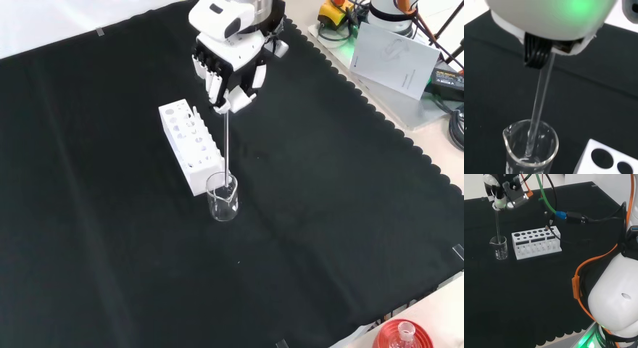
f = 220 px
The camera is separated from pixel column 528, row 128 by 30.7 cm.
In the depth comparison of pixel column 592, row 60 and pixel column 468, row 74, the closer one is pixel column 468, row 74.
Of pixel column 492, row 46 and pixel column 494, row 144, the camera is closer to pixel column 494, row 144.
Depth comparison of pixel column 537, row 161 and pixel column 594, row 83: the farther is pixel column 594, row 83.
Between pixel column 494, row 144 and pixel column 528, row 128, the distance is 10.5 cm.
